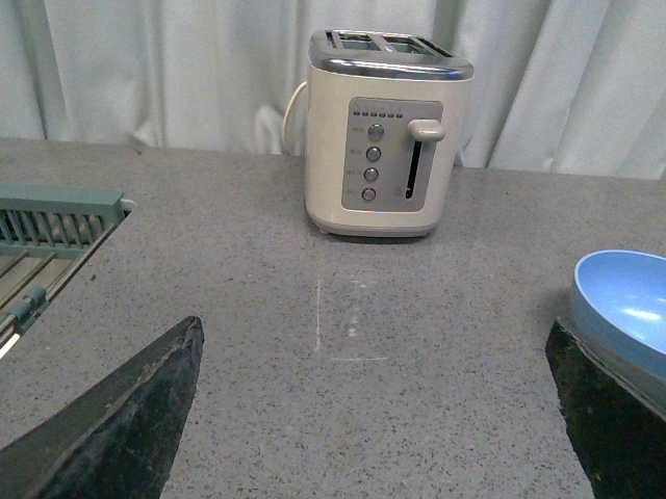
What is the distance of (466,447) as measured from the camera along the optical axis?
266 millimetres

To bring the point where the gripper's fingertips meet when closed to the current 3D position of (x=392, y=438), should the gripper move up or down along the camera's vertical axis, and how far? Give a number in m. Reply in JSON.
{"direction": "down", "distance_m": 0.100}

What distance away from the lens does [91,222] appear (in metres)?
0.536

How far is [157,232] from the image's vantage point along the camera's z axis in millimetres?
465

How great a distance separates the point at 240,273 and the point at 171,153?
0.361 meters

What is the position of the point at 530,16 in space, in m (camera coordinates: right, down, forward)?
(0.275, -0.334, 0.572)

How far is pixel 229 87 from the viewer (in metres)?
0.632

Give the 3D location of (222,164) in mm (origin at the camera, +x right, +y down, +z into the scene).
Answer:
(-171, -141, 641)

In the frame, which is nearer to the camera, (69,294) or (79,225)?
(69,294)

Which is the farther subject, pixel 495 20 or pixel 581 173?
pixel 581 173

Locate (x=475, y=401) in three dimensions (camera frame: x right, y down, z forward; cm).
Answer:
(10.2, 10.5, 29.6)

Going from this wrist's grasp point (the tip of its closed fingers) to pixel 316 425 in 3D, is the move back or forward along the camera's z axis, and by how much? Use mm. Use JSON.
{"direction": "forward", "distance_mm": 171}

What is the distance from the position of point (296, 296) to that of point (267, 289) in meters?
0.028

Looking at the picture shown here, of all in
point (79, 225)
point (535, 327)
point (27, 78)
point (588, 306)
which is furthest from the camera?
point (27, 78)

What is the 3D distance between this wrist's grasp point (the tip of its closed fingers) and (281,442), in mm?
192

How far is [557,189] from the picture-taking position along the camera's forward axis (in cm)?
63.9

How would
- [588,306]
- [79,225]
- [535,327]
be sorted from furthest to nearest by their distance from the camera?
[79,225] → [535,327] → [588,306]

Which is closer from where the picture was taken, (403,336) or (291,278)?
(403,336)

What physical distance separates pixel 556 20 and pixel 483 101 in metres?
0.134

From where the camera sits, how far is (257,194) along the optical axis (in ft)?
1.823

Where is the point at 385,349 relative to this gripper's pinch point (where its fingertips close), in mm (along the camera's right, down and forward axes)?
(32, 57, 233)

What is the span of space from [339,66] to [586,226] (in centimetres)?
39.2

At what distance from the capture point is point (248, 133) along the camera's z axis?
68.1cm

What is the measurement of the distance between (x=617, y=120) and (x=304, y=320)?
610 mm

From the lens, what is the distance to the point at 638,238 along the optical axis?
1.712 feet

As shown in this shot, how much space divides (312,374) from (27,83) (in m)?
0.671

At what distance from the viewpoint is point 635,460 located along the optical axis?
7.2cm
